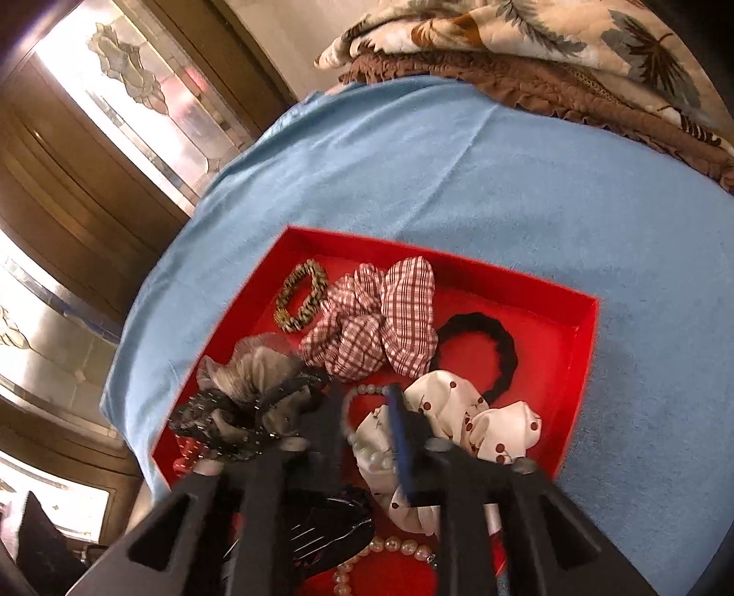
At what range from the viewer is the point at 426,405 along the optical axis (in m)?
0.121

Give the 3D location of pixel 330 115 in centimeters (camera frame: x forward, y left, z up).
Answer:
(39.5, 5.4, 34.7)

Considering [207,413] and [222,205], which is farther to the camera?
[222,205]

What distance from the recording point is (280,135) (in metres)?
0.425

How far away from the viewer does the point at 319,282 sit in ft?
0.620

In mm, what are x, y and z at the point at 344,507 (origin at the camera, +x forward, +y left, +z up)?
(106, 8, -87)

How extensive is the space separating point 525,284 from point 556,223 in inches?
3.54

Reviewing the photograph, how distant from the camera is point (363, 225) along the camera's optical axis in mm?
244

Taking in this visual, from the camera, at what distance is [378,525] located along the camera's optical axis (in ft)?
0.400

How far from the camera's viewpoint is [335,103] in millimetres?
384

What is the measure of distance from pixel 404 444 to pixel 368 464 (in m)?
0.047

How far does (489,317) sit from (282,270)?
6.70 inches

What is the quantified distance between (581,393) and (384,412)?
0.312 ft

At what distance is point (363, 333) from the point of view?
0.155m

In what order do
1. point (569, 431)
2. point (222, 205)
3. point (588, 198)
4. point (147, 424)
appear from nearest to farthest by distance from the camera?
point (569, 431), point (588, 198), point (147, 424), point (222, 205)

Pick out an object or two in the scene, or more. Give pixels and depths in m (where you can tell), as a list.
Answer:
- stained-glass door (138, 96)
- checked scrunchie (381, 317): 0.157 m
- white cherry-print scrunchie (486, 427): 0.099 m
- blue cloth (459, 174): 0.235 m

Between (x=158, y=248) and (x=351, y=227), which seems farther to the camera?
(x=158, y=248)

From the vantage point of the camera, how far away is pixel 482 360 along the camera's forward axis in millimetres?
151
